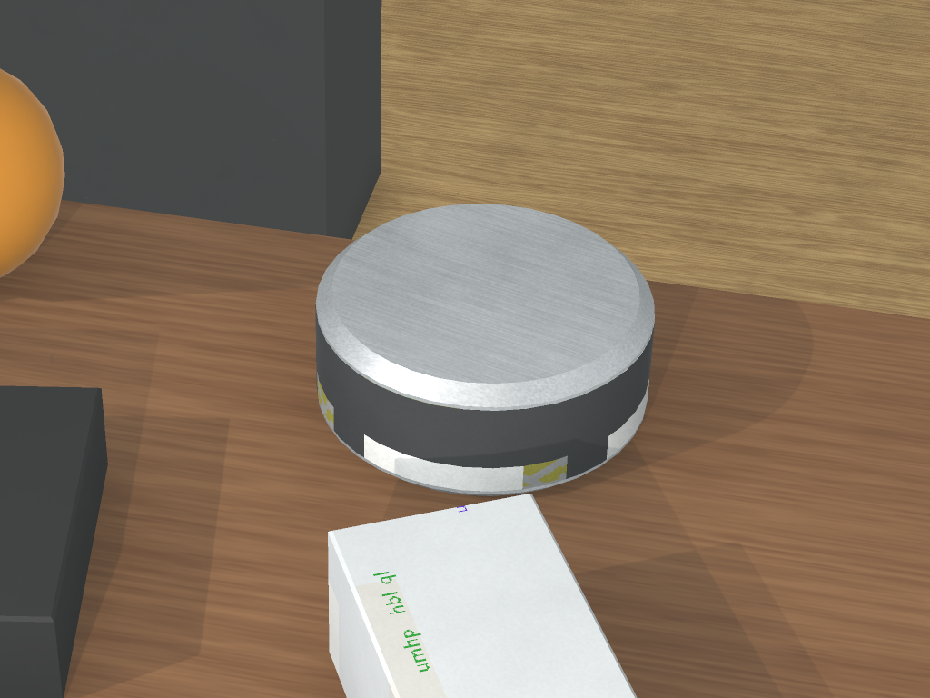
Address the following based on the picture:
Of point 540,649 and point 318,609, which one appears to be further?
point 318,609

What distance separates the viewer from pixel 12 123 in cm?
60.7

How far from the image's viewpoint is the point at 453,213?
2.000ft

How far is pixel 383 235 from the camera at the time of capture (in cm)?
60.0

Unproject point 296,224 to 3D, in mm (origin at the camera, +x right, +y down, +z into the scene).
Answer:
(-136, -101, 1878)

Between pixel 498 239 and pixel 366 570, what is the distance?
0.435ft

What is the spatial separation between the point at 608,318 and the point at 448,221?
5.7cm

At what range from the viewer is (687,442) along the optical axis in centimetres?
59.2

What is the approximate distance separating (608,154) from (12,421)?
1.59 m

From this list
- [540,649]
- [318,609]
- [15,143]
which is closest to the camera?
[540,649]

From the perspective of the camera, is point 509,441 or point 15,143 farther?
point 15,143

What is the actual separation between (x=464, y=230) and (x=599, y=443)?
0.07 m

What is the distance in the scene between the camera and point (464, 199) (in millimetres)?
2044

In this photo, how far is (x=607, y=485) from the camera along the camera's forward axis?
0.58 m

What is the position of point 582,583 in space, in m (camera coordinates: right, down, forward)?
(0.028, 0.055, 0.549)

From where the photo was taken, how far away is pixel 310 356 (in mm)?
616

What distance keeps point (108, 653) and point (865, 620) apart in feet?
0.57

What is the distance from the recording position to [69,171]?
1.89m

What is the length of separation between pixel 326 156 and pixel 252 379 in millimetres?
1240

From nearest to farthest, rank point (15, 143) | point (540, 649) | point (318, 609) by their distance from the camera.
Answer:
point (540, 649) < point (318, 609) < point (15, 143)

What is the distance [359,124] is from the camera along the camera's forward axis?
194.4 cm

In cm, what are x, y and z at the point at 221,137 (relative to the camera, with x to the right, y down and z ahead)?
(-19.3, -16.7, 184.3)
